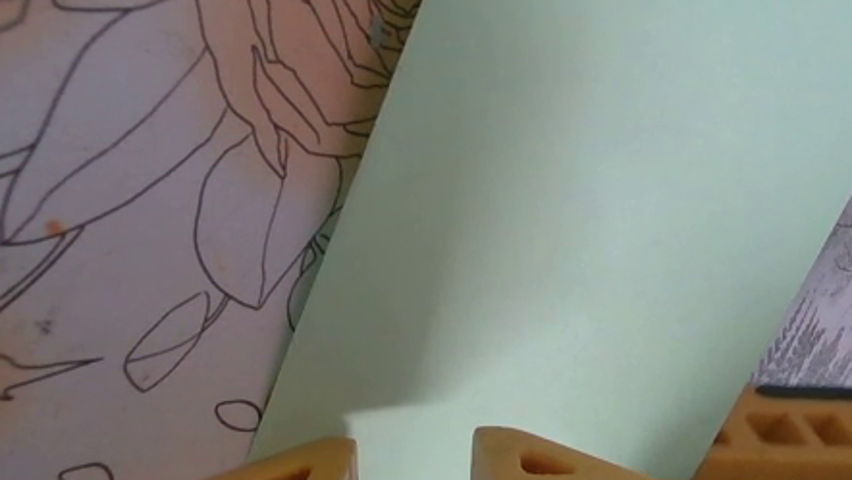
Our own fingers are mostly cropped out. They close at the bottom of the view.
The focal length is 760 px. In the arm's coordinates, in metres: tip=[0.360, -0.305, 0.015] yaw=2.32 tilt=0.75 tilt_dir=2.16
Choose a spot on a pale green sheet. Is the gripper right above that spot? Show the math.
Pale green sheet: at (671, 35)
Spot straight below the gripper: (386, 445)
Gap right in the picture ≈ 0.046 m
Gap up in the picture ≈ 0.043 m
Picture right, in the arm's axes = (cos(yaw), sin(yaw)) = (cos(2.32), sin(2.32)) = (-0.681, 0.732)
Picture up, in the arm's axes = (-sin(yaw), cos(yaw)) = (-0.732, -0.681)
Move = gap right × picture right + gap up × picture up = 0.046 × (-0.681, 0.732) + 0.043 × (-0.732, -0.681) = (-0.063, 0.004) m
Target = tip + move = (0.360, -0.305) + (-0.063, 0.004) = (0.297, -0.301) m
Length of the move = √((-0.063)² + 0.004²) = 0.063 m
Lined up (within 0.02 m)? 0.063 ≥ 0.02, so no
